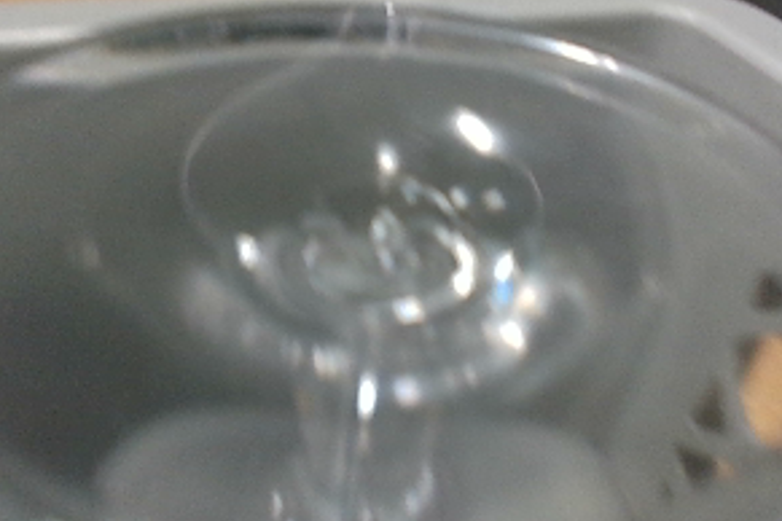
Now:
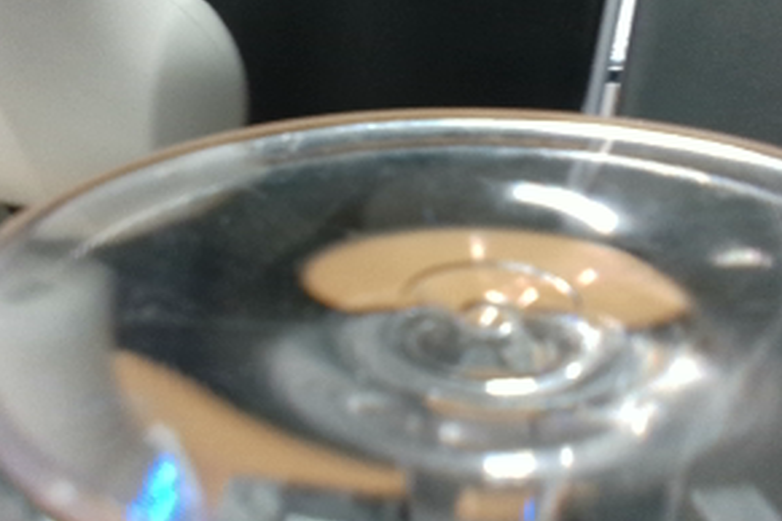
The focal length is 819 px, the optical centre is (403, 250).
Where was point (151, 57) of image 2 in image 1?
out of view
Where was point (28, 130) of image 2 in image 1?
out of view
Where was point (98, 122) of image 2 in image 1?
out of view
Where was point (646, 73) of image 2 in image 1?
out of view
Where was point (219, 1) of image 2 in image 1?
out of view
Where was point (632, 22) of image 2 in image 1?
out of view
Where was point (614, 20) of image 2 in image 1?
out of view
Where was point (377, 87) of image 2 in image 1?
out of view
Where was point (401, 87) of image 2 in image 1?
out of view
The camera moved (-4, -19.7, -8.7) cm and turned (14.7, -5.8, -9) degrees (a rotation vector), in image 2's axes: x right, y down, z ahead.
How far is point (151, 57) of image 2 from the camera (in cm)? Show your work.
Same point in image 1: out of view, so can't triangulate
Depth by eye ~ 33.9 cm
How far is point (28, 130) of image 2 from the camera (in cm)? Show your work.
Same point in image 1: out of view, so can't triangulate
Depth by eye ~ 33.2 cm
